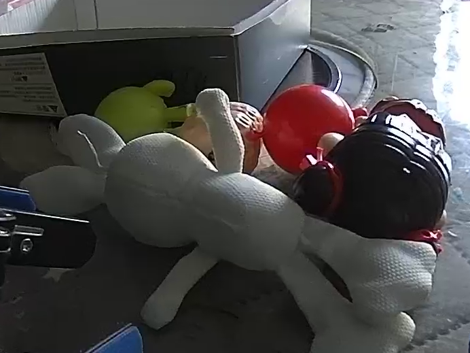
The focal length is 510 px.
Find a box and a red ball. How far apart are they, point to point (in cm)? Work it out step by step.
Box: at (235, 33), depth ≈ 28.9 cm
Red ball: at (303, 113), depth ≈ 25.3 cm
Gap in the image plane ≈ 6.9 cm
Depth gap = 28.9 − 25.3 = 3.6 cm
Total distance = √(gap in the image plane² + depth gap²) = √(6.9² + 3.6²) = 7.8 cm
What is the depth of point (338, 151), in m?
0.210
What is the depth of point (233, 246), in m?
0.197
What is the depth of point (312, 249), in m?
0.196
